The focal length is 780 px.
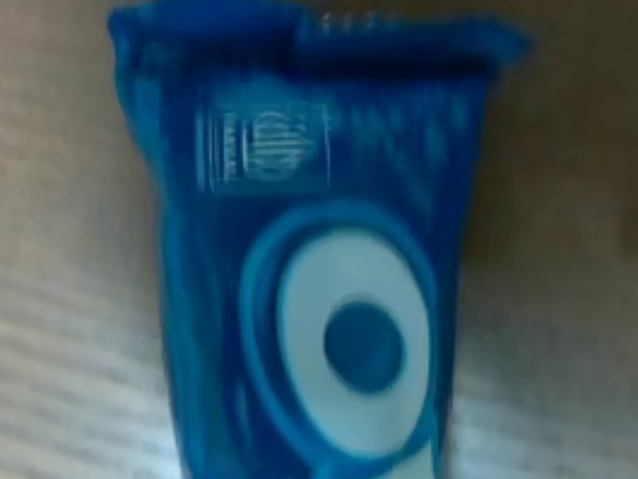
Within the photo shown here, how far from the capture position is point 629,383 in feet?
0.441

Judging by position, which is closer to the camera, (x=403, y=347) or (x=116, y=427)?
(x=403, y=347)

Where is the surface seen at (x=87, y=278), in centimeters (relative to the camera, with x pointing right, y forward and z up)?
(-4.2, 14.4, -0.7)

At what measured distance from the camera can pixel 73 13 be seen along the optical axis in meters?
0.137

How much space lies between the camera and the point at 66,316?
146mm

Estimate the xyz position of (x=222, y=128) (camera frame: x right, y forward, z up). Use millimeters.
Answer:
(-12, 97, 13)

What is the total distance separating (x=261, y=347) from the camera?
0.099 m

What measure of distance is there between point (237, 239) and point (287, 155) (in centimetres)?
1.2

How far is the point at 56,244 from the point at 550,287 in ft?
0.291

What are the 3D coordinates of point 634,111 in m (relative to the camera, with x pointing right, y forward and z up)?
(0.052, 0.128, 0.021)

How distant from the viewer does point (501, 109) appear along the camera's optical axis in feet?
0.428

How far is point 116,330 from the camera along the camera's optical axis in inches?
5.71

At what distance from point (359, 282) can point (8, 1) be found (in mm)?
85

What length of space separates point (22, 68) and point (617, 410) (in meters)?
0.121

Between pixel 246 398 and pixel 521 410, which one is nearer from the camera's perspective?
pixel 246 398

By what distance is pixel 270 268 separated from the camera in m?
0.098

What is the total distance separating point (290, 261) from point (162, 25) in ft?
0.108

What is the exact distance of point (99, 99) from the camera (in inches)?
5.47

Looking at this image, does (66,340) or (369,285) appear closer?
(369,285)

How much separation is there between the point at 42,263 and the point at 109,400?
0.093ft

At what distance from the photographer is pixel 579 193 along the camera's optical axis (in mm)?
131
